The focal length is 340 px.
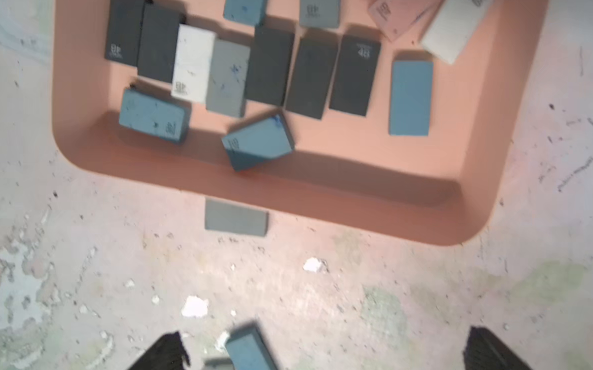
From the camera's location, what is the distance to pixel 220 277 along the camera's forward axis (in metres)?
0.274

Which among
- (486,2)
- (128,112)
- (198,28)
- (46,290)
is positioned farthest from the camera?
(46,290)

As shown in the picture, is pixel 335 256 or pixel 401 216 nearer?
pixel 401 216

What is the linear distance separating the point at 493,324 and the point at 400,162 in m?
0.132

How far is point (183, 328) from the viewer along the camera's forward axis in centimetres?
28.9

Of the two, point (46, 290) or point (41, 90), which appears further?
point (46, 290)

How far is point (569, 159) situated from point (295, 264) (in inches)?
7.90

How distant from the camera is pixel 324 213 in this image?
21.7cm

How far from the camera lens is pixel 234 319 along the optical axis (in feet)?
0.921

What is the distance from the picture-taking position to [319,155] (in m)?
0.238

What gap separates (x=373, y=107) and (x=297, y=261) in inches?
4.71

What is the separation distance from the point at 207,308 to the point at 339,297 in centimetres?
10.5

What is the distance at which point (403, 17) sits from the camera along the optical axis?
0.198m

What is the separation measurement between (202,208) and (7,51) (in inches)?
7.10

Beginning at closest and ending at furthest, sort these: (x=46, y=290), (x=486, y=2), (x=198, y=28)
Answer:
1. (x=486, y=2)
2. (x=198, y=28)
3. (x=46, y=290)

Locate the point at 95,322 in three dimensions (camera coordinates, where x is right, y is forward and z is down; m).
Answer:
(-0.164, 0.299, 0.104)

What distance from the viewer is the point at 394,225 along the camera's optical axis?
21.5 centimetres

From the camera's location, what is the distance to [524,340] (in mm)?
249

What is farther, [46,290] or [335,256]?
[46,290]

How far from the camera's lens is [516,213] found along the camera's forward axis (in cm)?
22.9

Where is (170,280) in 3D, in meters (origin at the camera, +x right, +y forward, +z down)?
(-0.098, 0.281, 0.069)

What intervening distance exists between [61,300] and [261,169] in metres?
0.202

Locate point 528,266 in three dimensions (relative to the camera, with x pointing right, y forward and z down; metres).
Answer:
(0.165, 0.236, 0.053)
